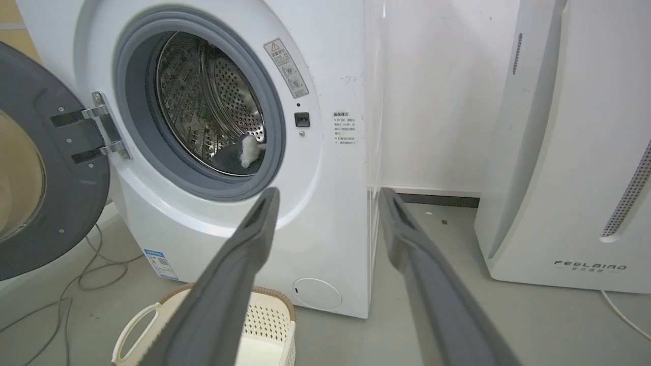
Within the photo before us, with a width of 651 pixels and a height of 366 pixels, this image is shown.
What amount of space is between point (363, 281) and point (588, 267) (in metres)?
0.529

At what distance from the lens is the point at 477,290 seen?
63.7 cm

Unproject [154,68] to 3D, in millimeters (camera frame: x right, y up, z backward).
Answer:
(-348, 229, -501)

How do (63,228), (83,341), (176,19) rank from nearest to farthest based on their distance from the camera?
(176,19) → (63,228) → (83,341)

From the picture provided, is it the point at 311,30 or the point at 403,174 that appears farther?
the point at 403,174

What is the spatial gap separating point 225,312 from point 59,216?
65.4 centimetres

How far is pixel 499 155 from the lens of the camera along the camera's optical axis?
59.9 centimetres

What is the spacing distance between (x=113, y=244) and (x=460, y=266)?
47.88 inches

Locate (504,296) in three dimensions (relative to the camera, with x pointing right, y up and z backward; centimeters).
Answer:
(45.4, -29.1, -61.5)

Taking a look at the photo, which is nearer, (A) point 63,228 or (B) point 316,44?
(B) point 316,44

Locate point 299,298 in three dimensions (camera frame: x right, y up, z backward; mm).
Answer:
(-60, -281, -594)

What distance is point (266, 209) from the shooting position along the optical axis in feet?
0.317

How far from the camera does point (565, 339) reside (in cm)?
50.7

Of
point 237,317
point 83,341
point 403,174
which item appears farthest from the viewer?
point 403,174

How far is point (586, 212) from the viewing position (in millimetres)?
476

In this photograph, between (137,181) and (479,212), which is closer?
(137,181)

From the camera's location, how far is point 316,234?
47.0cm

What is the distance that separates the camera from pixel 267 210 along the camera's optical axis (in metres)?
0.096

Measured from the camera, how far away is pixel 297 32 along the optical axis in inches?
12.17

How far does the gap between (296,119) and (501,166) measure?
1.668ft

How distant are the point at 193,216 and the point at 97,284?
519 millimetres

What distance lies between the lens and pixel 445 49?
698mm

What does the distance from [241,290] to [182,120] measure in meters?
0.801
